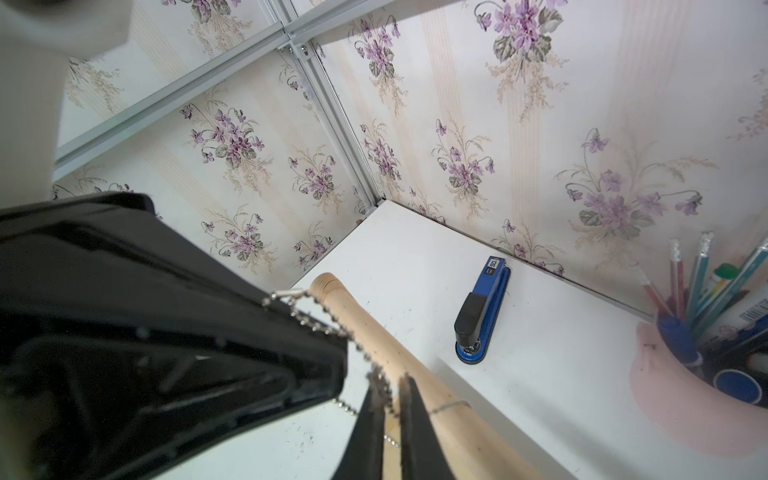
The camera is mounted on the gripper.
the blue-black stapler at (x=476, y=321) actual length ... 15.2 cm
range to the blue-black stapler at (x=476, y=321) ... 34.4 cm
